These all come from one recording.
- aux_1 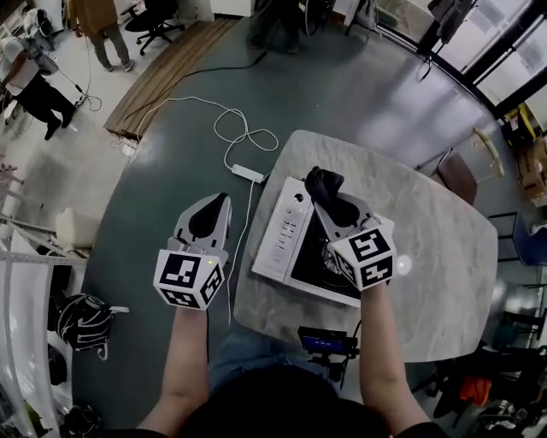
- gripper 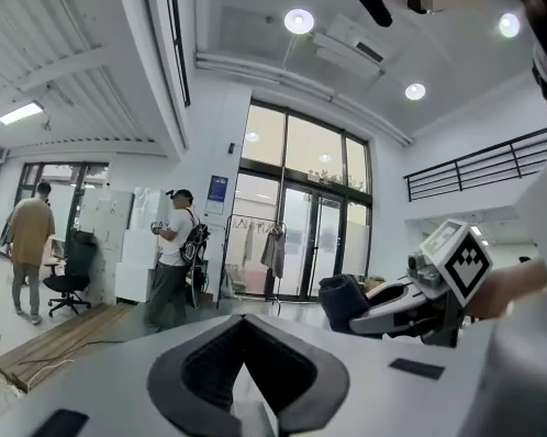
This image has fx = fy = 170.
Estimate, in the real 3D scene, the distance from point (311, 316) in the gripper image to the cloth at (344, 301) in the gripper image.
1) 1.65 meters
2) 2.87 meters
2)
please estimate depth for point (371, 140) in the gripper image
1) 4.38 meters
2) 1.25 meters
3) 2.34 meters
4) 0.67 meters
1)
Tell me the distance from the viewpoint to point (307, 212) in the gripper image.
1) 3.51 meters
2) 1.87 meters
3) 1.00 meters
1)
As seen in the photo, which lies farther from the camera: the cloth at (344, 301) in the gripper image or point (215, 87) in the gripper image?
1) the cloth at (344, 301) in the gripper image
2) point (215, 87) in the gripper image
2)
